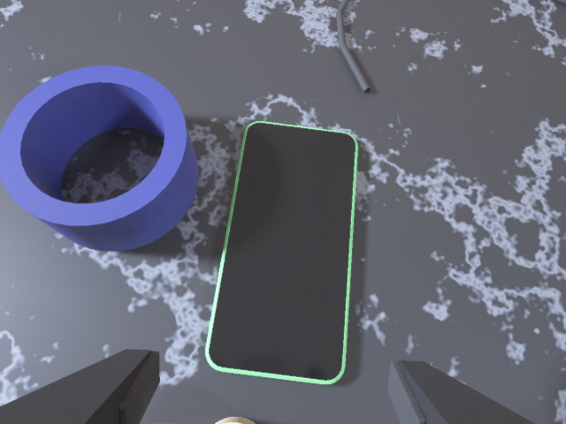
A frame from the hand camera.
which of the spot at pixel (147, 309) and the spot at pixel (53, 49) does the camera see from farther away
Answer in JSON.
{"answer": "spot at pixel (53, 49)"}
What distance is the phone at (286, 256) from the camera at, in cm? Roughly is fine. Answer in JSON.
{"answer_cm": 25}
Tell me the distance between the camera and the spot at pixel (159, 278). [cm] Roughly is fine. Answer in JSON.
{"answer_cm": 24}
